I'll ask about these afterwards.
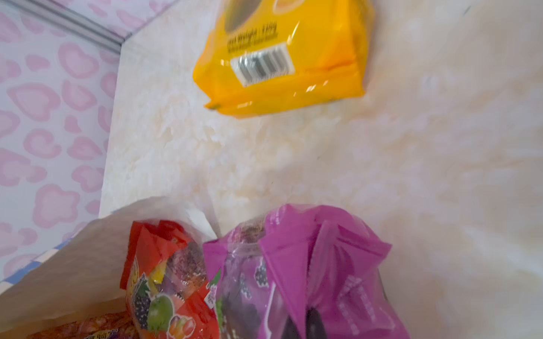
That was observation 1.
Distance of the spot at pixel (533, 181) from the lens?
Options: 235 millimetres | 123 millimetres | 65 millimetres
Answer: 123 millimetres
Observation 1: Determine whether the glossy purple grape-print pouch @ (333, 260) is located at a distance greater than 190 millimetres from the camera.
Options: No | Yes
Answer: No
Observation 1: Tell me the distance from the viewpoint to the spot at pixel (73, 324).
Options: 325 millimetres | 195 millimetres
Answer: 325 millimetres
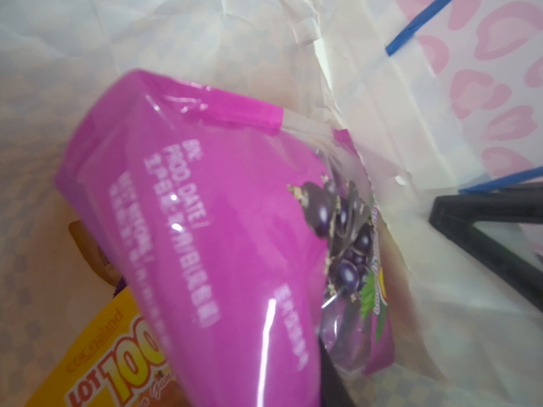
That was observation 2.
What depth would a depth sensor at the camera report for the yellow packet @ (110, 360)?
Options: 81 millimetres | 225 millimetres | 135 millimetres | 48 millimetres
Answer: 135 millimetres
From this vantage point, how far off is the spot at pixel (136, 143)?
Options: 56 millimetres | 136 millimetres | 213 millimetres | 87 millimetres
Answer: 56 millimetres
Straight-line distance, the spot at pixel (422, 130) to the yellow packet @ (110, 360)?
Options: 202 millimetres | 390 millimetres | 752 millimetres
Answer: 202 millimetres
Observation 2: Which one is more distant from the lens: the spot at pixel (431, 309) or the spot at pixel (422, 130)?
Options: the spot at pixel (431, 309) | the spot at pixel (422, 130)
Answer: the spot at pixel (431, 309)
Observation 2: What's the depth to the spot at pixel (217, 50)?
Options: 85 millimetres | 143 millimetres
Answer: 143 millimetres
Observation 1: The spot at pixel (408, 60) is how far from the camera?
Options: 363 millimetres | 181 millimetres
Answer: 181 millimetres
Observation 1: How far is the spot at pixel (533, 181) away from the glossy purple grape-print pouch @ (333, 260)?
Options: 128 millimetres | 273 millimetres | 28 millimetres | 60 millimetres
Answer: 128 millimetres
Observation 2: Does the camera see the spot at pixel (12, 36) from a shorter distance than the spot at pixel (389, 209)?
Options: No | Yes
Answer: Yes
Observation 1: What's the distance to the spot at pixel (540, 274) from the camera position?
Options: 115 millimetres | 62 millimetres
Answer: 115 millimetres
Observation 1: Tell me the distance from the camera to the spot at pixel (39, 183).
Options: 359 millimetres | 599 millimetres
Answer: 599 millimetres
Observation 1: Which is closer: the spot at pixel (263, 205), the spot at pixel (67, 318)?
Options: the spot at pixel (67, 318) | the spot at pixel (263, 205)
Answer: the spot at pixel (263, 205)
